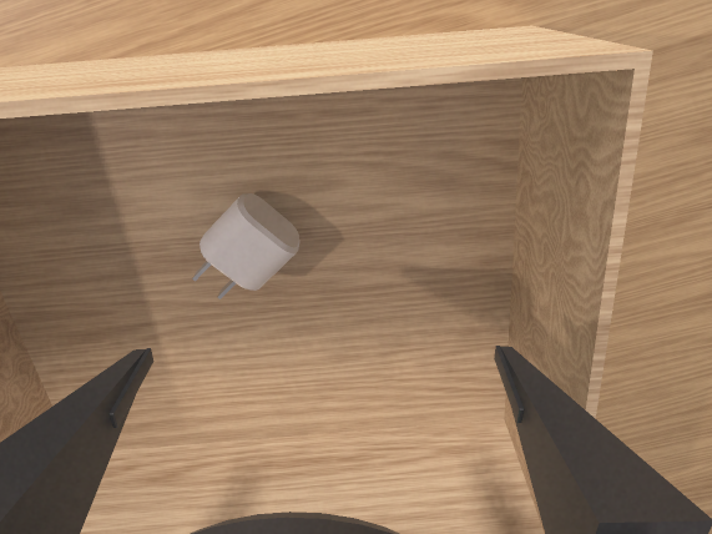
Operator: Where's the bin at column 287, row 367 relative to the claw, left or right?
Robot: left
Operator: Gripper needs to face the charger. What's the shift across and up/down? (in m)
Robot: left by 0.032, then up by 0.005
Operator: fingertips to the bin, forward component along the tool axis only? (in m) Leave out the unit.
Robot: 0.081
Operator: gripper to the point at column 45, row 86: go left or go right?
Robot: left
